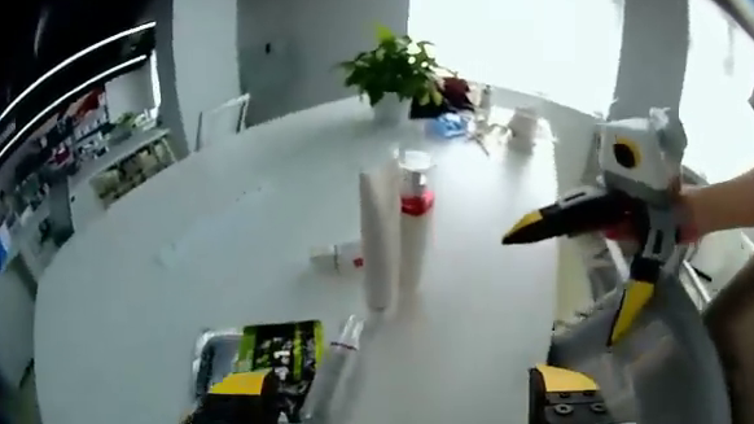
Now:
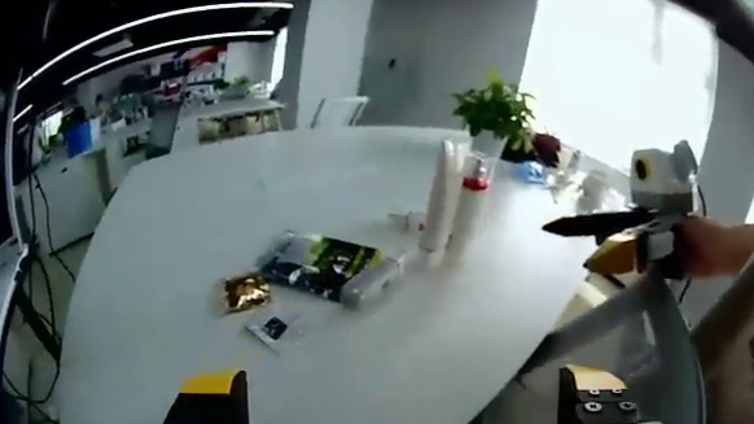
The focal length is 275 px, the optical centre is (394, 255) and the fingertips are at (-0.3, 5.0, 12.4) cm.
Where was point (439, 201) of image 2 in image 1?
[378, 249]
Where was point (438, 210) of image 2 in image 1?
[380, 261]
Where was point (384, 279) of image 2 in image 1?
[345, 374]
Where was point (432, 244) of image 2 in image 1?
[382, 301]
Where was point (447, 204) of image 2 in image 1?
[389, 249]
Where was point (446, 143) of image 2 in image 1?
[364, 169]
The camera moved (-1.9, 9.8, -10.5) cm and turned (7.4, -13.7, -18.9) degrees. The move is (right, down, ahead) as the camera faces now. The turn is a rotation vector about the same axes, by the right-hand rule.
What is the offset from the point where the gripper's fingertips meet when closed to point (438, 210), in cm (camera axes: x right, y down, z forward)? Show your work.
In image 1: (380, 261)
Lens distortion: small
Without the rotation = (380, 261) rotated by (-7.4, 13.7, 18.9) degrees = (438, 303)
Disparity in y = 303 - 210 = 93 px
Pixels from centre = 303 - 255 = 48 px
Depth = (focal length * move down - pixels from centre * move ahead) / disparity = (275 * 9.8 - 48 * (-10.5)) / 93 = (2695 - (-504)) / 93 = 3199 / 93 = 34.4 cm
Right of the camera = (x - centre x) * depth / focal length = (438 - 394) * 34.4 / 275 = 5.5 cm
Down from the camera = (y - centre y) * depth / focal length = (210 - 255) * 34.4 / 275 = -5.6 cm
Offset = (right, down, depth) - fingertips = (5.5, -5.6, 34.4) - (-0.3, 5.0, 12.4) = (5.8, -10.6, 22.0) cm
Between the fingers? no
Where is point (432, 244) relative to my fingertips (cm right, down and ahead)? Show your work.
In image 1: (382, 301)
Lens distortion: small
Without the rotation = (382, 301) rotated by (-7.4, 13.7, 18.9) degrees = (427, 343)
Disparity in y = 343 - 244 = 99 px
Pixels from centre = 343 - 255 = 88 px
Depth = (focal length * move down - pixels from centre * move ahead) / disparity = (275 * 9.8 - 88 * (-10.5)) / 99 = (2695 - (-924)) / 99 = 3619 / 99 = 36.6 cm
Right of the camera = (x - centre x) * depth / focal length = (432 - 394) * 36.6 / 275 = 5.1 cm
Down from the camera = (y - centre y) * depth / focal length = (244 - 255) * 36.6 / 275 = -1.5 cm
Offset = (right, down, depth) - fingertips = (5.1, -1.5, 36.6) - (-0.3, 5.0, 12.4) = (5.4, -6.5, 24.2) cm
Between the fingers? no
